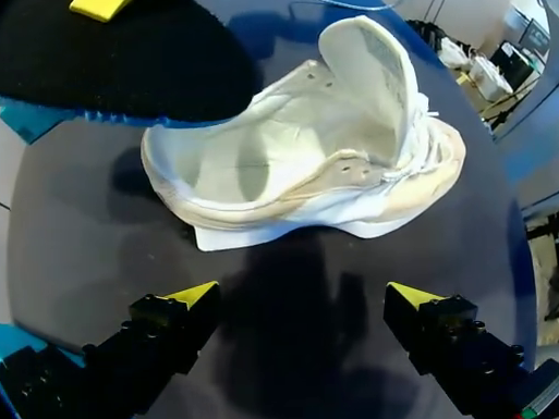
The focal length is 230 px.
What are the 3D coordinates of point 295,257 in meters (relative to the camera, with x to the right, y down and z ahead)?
(0.014, 0.043, 0.204)

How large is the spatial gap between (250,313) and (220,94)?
0.178 meters

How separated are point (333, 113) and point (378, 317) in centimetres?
18.5

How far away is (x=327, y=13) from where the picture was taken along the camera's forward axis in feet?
1.107

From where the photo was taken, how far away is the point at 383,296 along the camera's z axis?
18.9 cm

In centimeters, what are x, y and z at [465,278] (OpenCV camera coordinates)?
(20.4, 8.1, 18.7)

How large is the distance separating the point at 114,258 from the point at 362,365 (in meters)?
0.276

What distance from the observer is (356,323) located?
0.600 feet

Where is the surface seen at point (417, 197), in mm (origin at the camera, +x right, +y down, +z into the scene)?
(113, -9, 165)

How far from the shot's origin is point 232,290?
0.197 meters

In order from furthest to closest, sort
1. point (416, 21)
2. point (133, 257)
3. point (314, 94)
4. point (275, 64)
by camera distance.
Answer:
point (416, 21)
point (275, 64)
point (133, 257)
point (314, 94)

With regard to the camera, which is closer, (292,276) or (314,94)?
(314,94)

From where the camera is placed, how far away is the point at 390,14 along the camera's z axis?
0.352 m

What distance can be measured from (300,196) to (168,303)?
0.084m

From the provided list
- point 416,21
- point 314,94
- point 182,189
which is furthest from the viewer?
point 416,21

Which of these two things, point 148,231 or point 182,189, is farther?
point 148,231

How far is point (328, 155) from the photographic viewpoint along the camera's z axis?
0.668 feet

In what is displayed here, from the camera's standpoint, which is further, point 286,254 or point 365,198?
point 286,254

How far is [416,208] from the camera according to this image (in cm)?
17.3

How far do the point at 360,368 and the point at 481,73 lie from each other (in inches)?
94.00

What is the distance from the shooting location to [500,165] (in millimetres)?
227

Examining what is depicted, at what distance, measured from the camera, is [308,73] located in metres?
0.125

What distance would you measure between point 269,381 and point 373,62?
0.254 m
